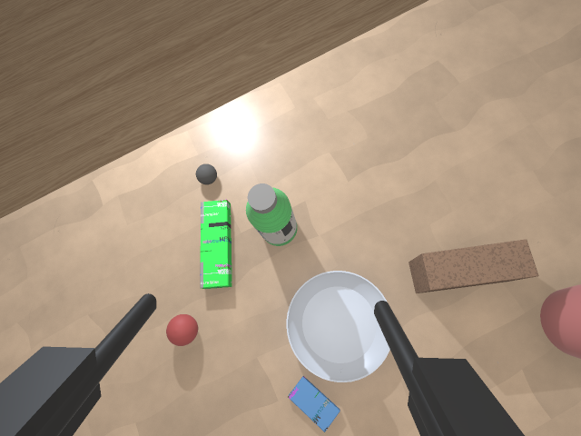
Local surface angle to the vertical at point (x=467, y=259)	90 deg
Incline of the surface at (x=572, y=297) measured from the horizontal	87 deg
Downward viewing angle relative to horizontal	73 deg
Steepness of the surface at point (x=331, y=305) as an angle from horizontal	0 deg
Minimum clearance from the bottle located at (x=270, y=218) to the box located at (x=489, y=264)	16cm
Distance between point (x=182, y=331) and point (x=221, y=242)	12cm
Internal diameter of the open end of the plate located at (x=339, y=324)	13cm
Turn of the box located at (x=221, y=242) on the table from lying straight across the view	86 deg
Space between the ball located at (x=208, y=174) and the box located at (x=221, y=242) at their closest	3cm
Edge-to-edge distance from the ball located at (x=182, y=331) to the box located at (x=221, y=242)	4cm
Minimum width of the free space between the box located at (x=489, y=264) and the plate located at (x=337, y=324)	4cm
